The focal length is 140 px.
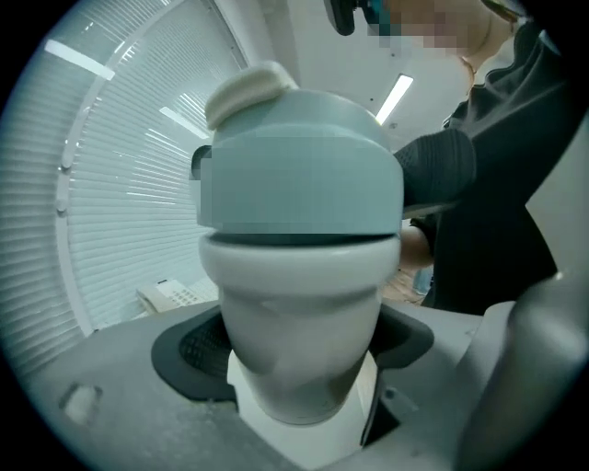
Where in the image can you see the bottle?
(303, 275)

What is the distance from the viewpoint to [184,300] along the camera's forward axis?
0.338 meters

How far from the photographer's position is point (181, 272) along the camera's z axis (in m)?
0.491

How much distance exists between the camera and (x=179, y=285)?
0.384m
